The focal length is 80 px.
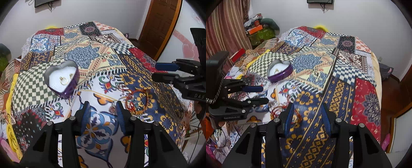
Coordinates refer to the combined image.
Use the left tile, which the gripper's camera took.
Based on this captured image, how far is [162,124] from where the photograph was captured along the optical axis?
0.104 m

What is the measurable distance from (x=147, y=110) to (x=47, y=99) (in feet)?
0.797

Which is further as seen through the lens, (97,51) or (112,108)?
(97,51)

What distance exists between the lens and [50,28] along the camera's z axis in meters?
0.817

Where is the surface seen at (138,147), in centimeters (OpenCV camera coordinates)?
(2.6, 4.7, 4.0)

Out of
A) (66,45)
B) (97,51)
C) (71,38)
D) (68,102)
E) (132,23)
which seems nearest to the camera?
(68,102)

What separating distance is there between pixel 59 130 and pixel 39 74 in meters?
0.232

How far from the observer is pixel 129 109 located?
139mm

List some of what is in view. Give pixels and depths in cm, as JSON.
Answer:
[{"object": "bed", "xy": [90, 54], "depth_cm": 26.2}]

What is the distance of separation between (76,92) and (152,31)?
2.035m

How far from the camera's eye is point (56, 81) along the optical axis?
0.593 feet

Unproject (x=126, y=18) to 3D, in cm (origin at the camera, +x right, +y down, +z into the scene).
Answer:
(51.2, -141.0, 126.0)

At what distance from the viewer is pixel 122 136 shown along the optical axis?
104 mm

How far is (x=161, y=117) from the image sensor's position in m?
0.114

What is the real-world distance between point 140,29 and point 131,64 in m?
2.121

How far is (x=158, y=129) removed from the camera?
0.175 ft

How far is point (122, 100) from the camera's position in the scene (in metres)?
0.154

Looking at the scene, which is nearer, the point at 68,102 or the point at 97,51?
the point at 68,102
